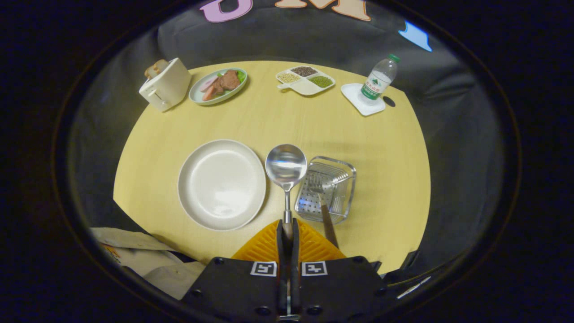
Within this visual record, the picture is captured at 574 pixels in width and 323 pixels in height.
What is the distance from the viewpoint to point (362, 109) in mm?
357

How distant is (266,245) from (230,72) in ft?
1.818

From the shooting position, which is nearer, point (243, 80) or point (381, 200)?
point (381, 200)

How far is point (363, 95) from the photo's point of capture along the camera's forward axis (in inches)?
13.25

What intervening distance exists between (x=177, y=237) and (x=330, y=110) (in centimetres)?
57.8

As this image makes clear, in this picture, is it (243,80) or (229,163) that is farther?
(243,80)

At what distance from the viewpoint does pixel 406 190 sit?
0.296 m

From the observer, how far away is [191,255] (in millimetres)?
250

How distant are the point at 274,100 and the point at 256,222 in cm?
35.5

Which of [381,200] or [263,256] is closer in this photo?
[263,256]

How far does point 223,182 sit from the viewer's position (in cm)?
29.6

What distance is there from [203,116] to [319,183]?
15.06 inches

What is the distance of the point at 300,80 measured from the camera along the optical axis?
380 mm

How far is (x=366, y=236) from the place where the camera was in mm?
271

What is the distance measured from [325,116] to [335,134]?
0.213ft

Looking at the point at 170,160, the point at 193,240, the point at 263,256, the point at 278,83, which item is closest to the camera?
the point at 263,256

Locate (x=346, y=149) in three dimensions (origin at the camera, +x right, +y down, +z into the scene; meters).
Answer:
(0.135, -0.049, 0.327)

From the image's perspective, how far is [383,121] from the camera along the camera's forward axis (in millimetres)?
350

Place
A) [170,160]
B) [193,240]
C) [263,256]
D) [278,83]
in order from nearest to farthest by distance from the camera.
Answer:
[263,256] < [193,240] < [170,160] < [278,83]

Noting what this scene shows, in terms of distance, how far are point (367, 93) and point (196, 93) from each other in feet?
1.810

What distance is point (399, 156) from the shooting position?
0.320 meters

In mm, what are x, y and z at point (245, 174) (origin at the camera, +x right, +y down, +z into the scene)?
(-94, 18, 299)

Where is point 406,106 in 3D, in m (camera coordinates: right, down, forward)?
(0.440, -0.263, 0.374)
